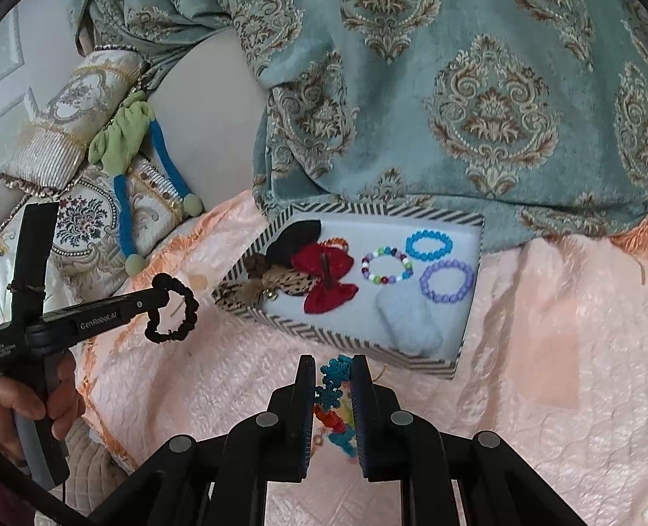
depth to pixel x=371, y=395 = 8.7 cm
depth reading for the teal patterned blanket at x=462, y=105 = 34.5 cm
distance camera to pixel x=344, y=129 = 44.9 cm
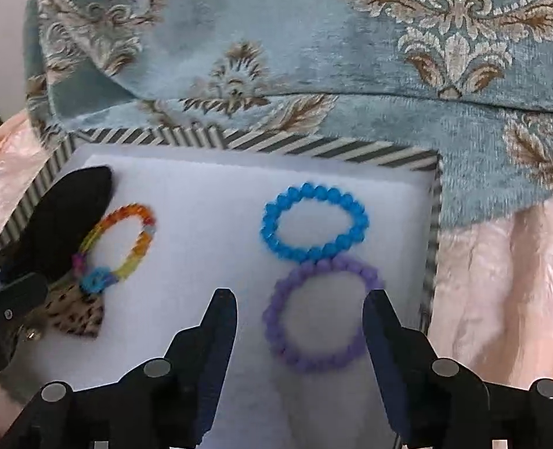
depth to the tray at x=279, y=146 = 23.6 cm
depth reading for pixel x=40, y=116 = 35.0 cm
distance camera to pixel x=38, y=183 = 28.1 cm
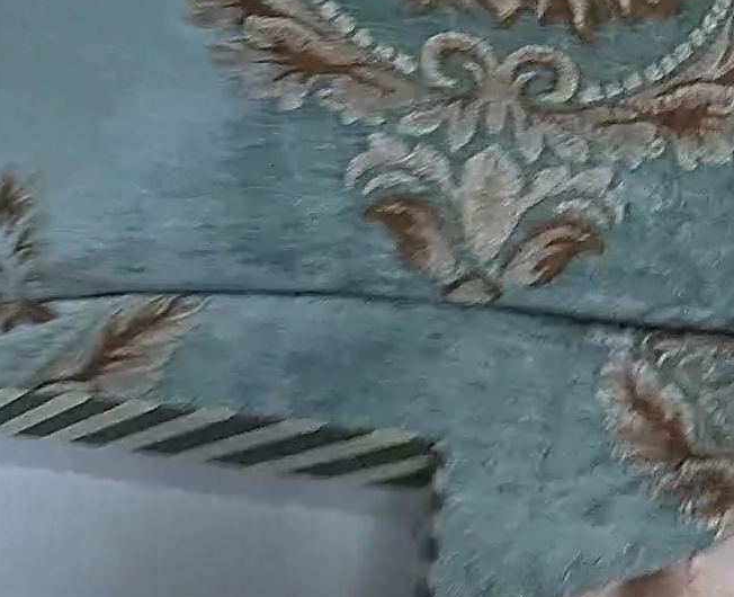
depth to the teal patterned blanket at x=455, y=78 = 20.0 cm
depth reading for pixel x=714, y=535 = 16.5 cm
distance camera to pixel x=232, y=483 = 18.2 cm
